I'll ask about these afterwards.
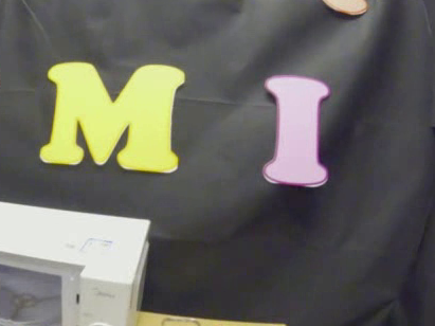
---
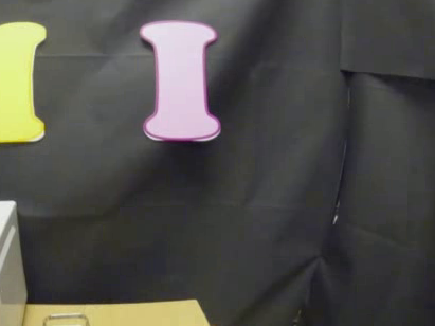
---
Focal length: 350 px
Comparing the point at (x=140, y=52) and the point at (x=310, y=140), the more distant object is the point at (x=310, y=140).
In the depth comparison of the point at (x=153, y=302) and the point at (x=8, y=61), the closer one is the point at (x=8, y=61).
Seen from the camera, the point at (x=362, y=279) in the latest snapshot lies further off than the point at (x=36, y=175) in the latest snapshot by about 115mm.
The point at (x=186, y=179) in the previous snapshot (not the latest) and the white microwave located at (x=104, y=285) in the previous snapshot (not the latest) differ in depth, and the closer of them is the white microwave located at (x=104, y=285) in the previous snapshot (not the latest).
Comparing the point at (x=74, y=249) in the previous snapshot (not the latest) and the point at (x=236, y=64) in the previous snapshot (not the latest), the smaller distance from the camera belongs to the point at (x=74, y=249) in the previous snapshot (not the latest).
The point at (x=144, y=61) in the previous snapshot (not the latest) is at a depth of 804mm.
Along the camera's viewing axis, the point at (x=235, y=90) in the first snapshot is 819mm out.
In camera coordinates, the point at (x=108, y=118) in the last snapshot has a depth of 644mm.
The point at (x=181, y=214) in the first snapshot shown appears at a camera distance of 806mm.
